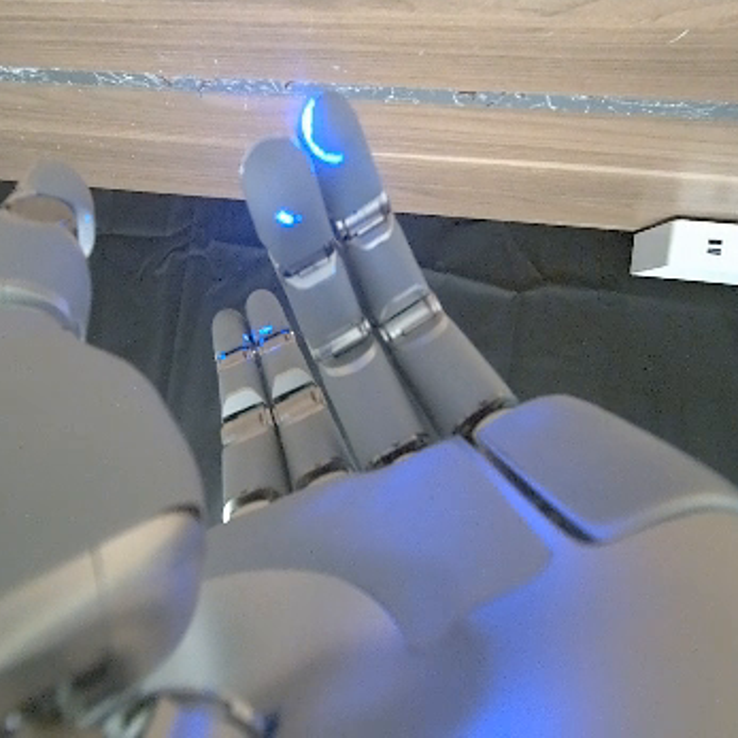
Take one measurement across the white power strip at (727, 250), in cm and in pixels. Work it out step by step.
Real span ≈ 5.9 cm
Endpoints: (725, 284), (730, 225)
Span in pixels = sqrt((730 - 725)^2 + (284 - 225)^2) = 59 px
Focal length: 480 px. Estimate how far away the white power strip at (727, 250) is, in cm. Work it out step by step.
Distance = focal length * real span / span in pixels = 480 * 5.9 / 59 = 48.0 cm
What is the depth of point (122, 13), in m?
0.247
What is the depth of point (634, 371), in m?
0.527
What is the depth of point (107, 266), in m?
0.586
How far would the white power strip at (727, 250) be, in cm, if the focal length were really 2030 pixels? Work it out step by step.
Distance = focal length * real span / span in pixels = 2030 * 5.9 / 59 = 203.0 cm
